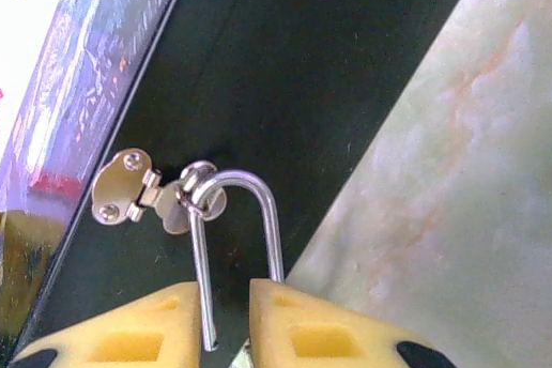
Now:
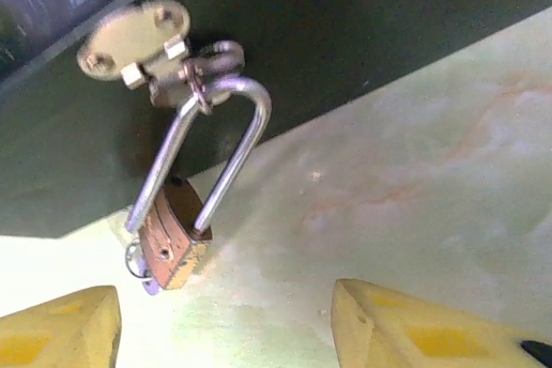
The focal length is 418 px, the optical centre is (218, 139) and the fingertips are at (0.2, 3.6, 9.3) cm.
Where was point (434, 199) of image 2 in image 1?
[461, 207]
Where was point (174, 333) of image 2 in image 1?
out of view
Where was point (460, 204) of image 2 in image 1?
[485, 199]
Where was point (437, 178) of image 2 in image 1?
[451, 188]
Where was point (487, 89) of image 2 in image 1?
[446, 95]
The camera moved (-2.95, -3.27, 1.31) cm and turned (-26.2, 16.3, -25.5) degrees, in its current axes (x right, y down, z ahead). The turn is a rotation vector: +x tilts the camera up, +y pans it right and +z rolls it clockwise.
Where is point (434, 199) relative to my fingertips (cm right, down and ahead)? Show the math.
Same point in image 1: (461, 207)
Lens distortion: small
Corrected for the turn = (461, 207) rotated by (26.2, -16.3, 25.5) degrees = (315, 84)
Disparity in x = 315 - 434 = -119 px
Pixels from centre = 315 - 218 = 97 px
Depth = (focal length * move right - pixels from centre * move ahead) / disparity = (418 * (-2.95) - 97 * 1.31) / (-119) = (-1233.1 - 127.07) / (-119) = -1360.17 / (-119) = 11.4 cm
Right of the camera = (x - centre x) * depth / focal length = (434 - 218) * 11.4 / 418 = 5.9 cm
Down from the camera = (y - centre y) * depth / focal length = (199 - 139) * 11.4 / 418 = 1.6 cm
Offset = (right, down, depth) - fingertips = (5.9, 1.6, 11.4) - (0.2, 3.6, 9.3) = (5.7, -2.0, 2.1) cm
If I closed now, would that point be between the fingertips? no
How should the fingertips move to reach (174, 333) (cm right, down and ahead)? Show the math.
Same point in image 1: out of view, so can't triangulate
Estimated depth ≈ 14.4 cm
Right of the camera = (x - centre x) * depth / focal length = (174 - 218) * 14.4 / 418 = -1.5 cm
Down from the camera = (y - centre y) * depth / focal length = (333 - 139) * 14.4 / 418 = 6.7 cm
Offset = (right, down, depth) - fingertips = (-1.5, 6.7, 14.4) - (0.2, 3.6, 9.3) = (-1.7, 3.1, 5.1) cm
If I closed now, would that point be between the fingertips? no
